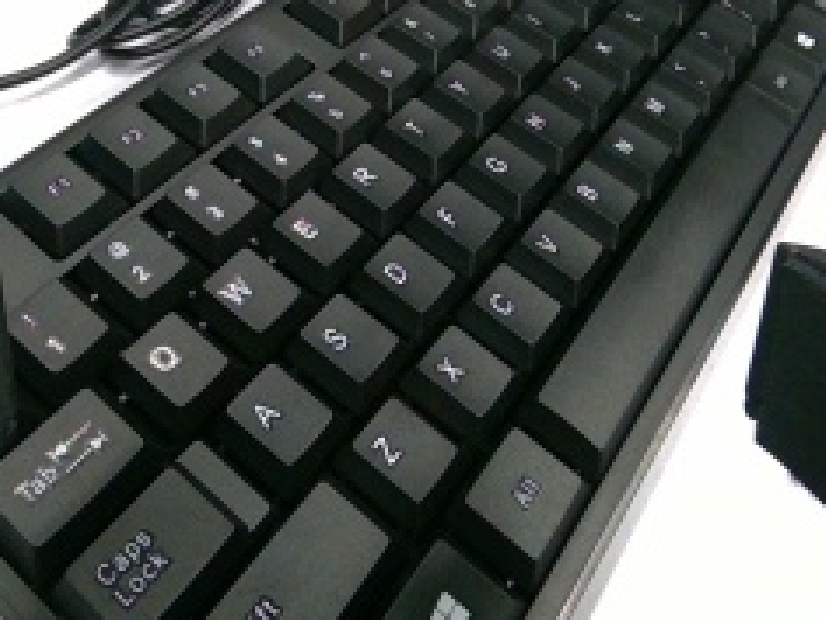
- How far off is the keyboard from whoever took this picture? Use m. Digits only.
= 0.152
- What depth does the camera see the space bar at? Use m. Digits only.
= 0.136
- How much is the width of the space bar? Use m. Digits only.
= 0.015
